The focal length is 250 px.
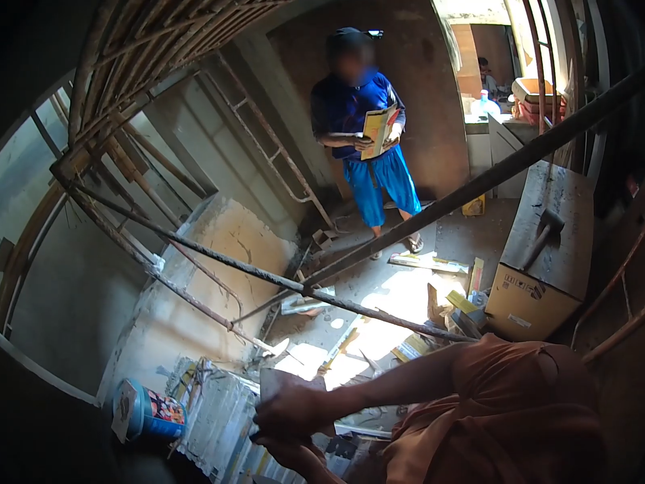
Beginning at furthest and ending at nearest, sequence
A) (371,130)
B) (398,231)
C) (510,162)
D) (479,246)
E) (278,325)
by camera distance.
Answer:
(278,325) → (479,246) → (371,130) → (398,231) → (510,162)

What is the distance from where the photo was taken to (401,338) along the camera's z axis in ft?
4.52

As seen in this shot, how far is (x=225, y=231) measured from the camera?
1.61 meters

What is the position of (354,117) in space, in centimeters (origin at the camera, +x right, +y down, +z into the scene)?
(15.9, -62.0, 112.2)

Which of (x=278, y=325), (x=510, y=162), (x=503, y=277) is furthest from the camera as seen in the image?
(x=278, y=325)

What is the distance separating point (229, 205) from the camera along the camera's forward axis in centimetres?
163.0

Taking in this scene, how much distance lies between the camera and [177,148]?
1.30 m

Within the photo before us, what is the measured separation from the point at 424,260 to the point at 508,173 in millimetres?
1540

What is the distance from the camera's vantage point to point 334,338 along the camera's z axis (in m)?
1.57

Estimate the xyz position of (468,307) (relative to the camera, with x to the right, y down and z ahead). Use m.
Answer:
(0.768, 0.340, 1.111)

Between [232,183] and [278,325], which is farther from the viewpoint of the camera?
[278,325]

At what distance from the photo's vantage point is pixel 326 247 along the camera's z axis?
2.12 meters

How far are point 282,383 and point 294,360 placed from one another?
4.162ft

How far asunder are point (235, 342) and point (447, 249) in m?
1.66

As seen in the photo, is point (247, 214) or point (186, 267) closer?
point (186, 267)

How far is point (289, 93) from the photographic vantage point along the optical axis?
170.5 centimetres

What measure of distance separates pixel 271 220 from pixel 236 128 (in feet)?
2.59

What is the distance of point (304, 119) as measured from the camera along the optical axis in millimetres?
1951

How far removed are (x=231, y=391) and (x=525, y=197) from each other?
1.63 metres

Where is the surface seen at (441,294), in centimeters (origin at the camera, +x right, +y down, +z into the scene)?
(76.7, 33.6, 144.1)

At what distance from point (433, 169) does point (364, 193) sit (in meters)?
0.69

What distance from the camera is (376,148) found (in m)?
1.09

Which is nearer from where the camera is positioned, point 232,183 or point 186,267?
point 186,267
